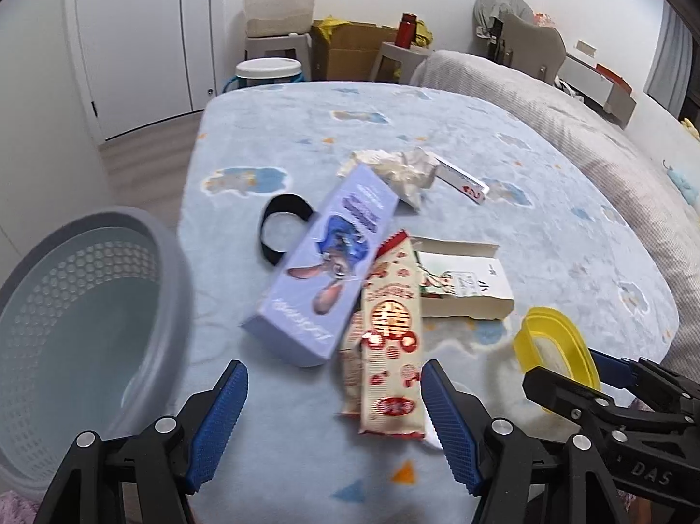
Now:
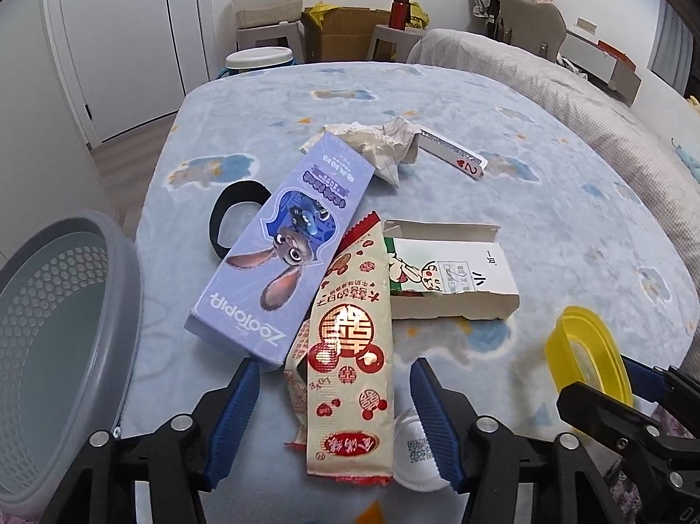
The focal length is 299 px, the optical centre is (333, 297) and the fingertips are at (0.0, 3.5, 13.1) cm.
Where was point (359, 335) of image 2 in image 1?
[400, 323]
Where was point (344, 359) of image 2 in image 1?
[390, 340]
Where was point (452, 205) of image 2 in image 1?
[459, 225]
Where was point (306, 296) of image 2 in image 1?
[348, 303]
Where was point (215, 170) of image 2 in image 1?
[251, 181]
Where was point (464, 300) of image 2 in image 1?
[472, 303]
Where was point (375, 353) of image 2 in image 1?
[412, 337]
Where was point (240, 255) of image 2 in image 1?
[297, 268]
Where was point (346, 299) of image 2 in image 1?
[388, 296]
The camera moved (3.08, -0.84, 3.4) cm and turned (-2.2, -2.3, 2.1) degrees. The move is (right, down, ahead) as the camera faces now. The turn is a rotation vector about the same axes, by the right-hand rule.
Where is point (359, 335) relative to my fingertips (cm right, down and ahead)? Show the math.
Match in image 1: (400, 323)
Lens distortion: small
Corrected for the turn = (400, 323) rotated by (2.2, 2.3, -2.1) degrees = (413, 309)
Shift in x = 413 - 359 = 54 px
Pixels from centre = 413 - 333 = 80 px
Depth = (focal length * move right - pixels from centre * move ahead) / shift = (299 * 3.08 - 80 * 3.4) / 54 = (920.92 - 272) / 54 = 648.92 / 54 = 12.0 cm
Right of the camera = (x - centre x) * depth / focal length = (359 - 333) * 12.0 / 299 = 1.0 cm
Down from the camera = (y - centre y) * depth / focal length = (335 - 297) * 12.0 / 299 = 1.5 cm
Offset = (right, down, depth) - fingertips = (1.0, 1.5, 12.0) - (0.0, 3.5, 13.1) = (1.0, -2.0, -1.1) cm
Between the fingers? no
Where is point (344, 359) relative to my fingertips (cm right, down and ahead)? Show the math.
Match in image 1: (390, 340)
Lens distortion: small
Corrected for the turn = (390, 340) rotated by (2.2, 2.3, -2.1) degrees = (404, 326)
Shift in x = 404 - 344 = 60 px
Pixels from centre = 404 - 333 = 71 px
Depth = (focal length * move right - pixels from centre * move ahead) / shift = (299 * 3.08 - 71 * 3.4) / 60 = (920.92 - 241.4) / 60 = 679.52 / 60 = 11.3 cm
Right of the camera = (x - centre x) * depth / focal length = (344 - 333) * 11.3 / 299 = 0.4 cm
Down from the camera = (y - centre y) * depth / focal length = (359 - 297) * 11.3 / 299 = 2.3 cm
Offset = (right, down, depth) - fingertips = (0.4, 2.3, 11.3) - (0.0, 3.5, 13.1) = (0.4, -1.2, -1.8) cm
Between the fingers? maybe
